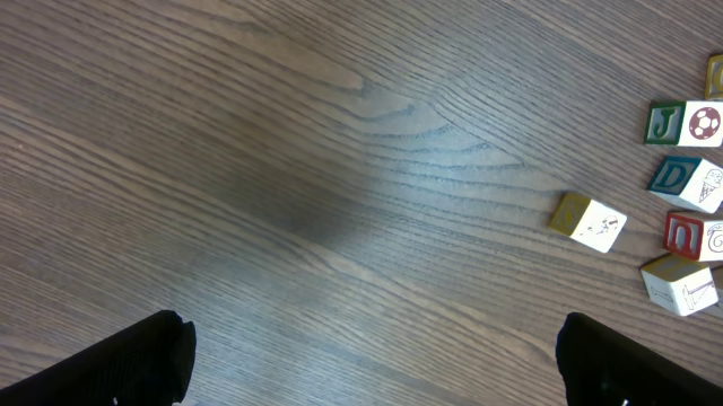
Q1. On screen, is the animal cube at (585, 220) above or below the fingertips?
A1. above

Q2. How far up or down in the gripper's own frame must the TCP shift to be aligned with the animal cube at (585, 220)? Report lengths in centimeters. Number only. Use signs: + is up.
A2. -4.9

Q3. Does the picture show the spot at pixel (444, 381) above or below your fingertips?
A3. below

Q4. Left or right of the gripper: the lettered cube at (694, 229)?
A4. right

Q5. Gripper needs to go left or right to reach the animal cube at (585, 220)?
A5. right

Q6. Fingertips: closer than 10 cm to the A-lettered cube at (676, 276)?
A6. no

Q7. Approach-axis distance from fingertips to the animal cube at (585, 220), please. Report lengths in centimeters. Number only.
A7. 15.0

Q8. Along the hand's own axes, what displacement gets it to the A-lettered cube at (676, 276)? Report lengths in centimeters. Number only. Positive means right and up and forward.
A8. [23.1, -9.4, 14.6]

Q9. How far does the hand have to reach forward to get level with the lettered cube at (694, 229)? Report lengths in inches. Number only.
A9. 6.3

